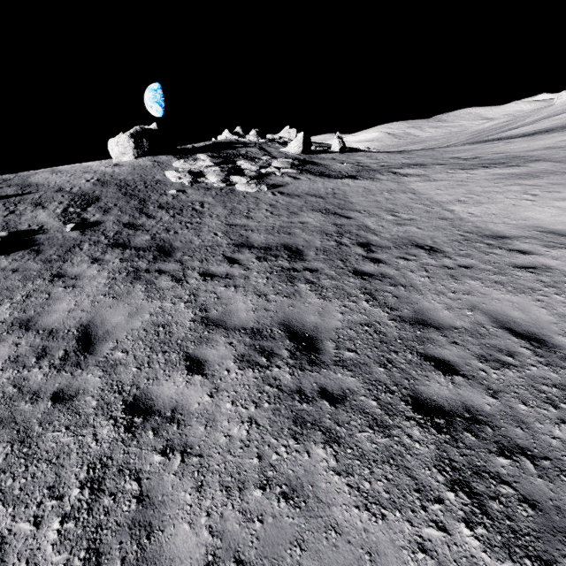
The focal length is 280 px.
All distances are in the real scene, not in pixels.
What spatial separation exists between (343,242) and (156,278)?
590cm

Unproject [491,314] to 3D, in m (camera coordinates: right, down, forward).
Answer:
(4.30, 0.65, 5.85)

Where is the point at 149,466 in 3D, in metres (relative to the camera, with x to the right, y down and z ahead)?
(-1.62, 2.23, 3.43)

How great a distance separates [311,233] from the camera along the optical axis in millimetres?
10422

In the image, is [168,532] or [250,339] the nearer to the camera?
[168,532]

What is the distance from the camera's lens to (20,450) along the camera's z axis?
3.67m

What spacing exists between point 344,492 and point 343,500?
0.08 meters

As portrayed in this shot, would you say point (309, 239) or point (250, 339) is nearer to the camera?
point (250, 339)

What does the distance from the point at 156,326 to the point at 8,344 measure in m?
2.76

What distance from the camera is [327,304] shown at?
6.38m

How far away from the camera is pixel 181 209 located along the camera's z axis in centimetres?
1300

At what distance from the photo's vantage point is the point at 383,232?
1035 cm

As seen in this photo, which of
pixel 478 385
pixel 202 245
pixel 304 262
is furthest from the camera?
pixel 202 245

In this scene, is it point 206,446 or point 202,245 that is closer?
point 206,446

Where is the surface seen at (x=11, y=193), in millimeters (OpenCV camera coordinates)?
(-13409, -4441, 14000)

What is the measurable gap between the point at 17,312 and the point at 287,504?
717 cm

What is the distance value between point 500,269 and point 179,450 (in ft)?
27.4

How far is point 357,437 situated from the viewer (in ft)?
12.0

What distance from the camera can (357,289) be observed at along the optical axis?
6.90 meters

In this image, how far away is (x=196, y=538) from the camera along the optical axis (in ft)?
9.23

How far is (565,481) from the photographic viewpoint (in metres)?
3.14

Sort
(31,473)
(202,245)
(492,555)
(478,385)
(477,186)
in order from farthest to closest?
(477,186) > (202,245) > (478,385) > (31,473) > (492,555)

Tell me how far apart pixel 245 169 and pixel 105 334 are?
1764 cm
